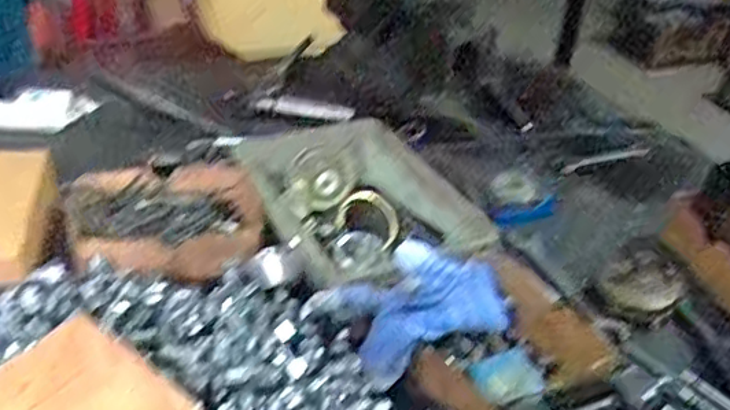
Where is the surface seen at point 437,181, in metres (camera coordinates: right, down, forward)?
(0.075, -0.024, 0.805)

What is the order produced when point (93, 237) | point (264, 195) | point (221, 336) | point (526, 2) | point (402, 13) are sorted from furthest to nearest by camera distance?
point (402, 13)
point (526, 2)
point (264, 195)
point (93, 237)
point (221, 336)

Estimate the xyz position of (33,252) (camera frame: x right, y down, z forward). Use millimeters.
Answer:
(-285, 41, 664)

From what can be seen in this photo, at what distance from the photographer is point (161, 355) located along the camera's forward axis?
1.833 feet

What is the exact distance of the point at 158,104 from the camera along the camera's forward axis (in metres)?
0.97

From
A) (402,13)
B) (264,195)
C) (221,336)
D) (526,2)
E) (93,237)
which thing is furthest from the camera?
(402,13)

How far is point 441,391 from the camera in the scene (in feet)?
1.99

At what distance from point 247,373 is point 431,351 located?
160 mm

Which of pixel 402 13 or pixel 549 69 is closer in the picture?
pixel 549 69

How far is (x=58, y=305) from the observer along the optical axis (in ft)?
2.00

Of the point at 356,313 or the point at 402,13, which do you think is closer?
the point at 356,313

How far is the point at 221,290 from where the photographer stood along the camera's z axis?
2.251ft

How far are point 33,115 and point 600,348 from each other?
0.70 metres

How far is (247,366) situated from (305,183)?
1.001 ft

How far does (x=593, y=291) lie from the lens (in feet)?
2.40

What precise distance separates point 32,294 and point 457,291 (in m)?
0.34

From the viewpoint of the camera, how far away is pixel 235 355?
57.8 cm

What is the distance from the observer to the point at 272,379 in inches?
22.46

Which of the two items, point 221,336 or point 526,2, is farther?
point 526,2

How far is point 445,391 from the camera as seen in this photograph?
1.984 feet

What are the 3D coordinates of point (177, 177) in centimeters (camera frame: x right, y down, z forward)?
(-19.4, -2.8, 79.8)

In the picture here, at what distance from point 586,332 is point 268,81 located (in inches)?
21.41

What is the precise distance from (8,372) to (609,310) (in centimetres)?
51.4
